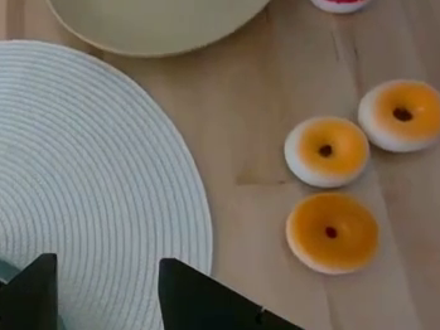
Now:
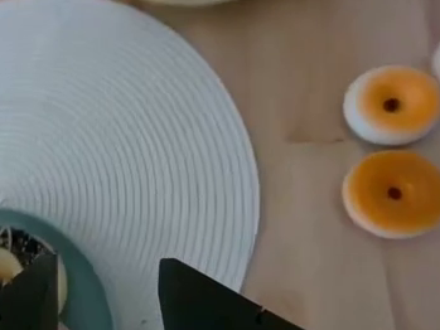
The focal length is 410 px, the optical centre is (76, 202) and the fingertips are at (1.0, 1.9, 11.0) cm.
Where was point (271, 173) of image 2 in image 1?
[222, 212]
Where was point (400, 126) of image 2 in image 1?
[334, 170]
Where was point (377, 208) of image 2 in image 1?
[316, 246]
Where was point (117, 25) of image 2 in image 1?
[79, 73]
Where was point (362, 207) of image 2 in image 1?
[303, 244]
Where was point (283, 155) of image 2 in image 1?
[232, 196]
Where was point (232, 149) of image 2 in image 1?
[186, 188]
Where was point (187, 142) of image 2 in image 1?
[144, 182]
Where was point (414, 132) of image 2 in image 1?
[345, 176]
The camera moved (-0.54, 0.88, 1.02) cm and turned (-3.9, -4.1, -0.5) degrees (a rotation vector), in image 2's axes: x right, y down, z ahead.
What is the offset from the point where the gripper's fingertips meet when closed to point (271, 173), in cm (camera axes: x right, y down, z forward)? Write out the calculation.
In image 1: (222, 212)
Lens distortion: small
Without the rotation = (222, 212) rotated by (3.9, 4.1, 0.5) degrees = (256, 185)
Disparity in x = 256 − 271 = -15 px
Pixels from centre = 256 − 76 = 180 px
Depth = (focal length × move right − pixels from centre × move ahead) ÷ disparity = (410 × (-0.54) − 180 × 1.02) ÷ (-15) = (-221.4 − 183.6) ÷ (-15) = -405 ÷ (-15) = 27.0 cm
Right of the camera ≈ 13.0 cm
Down from the camera ≈ -1.9 cm
Offset = (right, down, depth) − fingertips = (13.0, -1.9, 27.0) − (1.0, 1.9, 11.0) = (12.0, -3.8, 16.0) cm
Between the fingers? no
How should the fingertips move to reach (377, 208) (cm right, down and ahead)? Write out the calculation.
In image 1: (316, 246)
Lens distortion: small
Without the rotation = (316, 246) rotated by (3.9, 4.1, 0.5) degrees = (355, 222)
Disparity in x = 355 − 377 = -22 px
Pixels from centre = 355 − 76 = 279 px
Depth = (focal length × move right − pixels from centre × move ahead) ÷ disparity = (410 × (-0.54) − 279 × 1.02) ÷ (-22) = (-221.4 − 284.58) ÷ (-22) = -505.98 ÷ (-22) = 23.0 cm
Right of the camera ≈ 17.1 cm
Down from the camera ≈ 0.4 cm
Offset = (right, down, depth) − fingertips = (17.1, 0.4, 23.0) − (1.0, 1.9, 11.0) = (16.1, -1.5, 12.0) cm
Between the fingers? no
